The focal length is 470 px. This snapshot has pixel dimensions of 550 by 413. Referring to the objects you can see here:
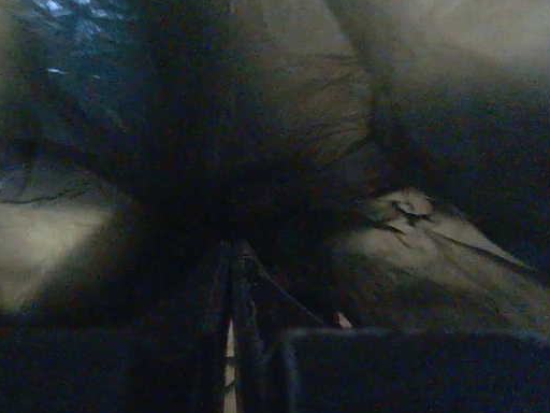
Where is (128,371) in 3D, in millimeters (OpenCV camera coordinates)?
(-10, 12, 32)

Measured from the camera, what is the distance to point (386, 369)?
0.109ft

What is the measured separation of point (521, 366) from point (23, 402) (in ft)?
0.113

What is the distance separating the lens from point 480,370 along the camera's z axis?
0.034m

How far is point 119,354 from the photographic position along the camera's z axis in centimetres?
3.3

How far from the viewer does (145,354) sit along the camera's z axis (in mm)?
34

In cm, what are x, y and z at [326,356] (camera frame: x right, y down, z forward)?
(0.4, 1.1, 3.3)

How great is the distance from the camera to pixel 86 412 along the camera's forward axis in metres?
0.030

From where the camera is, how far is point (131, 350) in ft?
0.108

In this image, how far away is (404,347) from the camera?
3.4 cm

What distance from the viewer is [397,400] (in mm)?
32

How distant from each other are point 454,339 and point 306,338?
0.035 feet

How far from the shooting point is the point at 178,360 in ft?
0.134

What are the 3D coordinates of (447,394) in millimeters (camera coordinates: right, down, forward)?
(11, 13, 33)
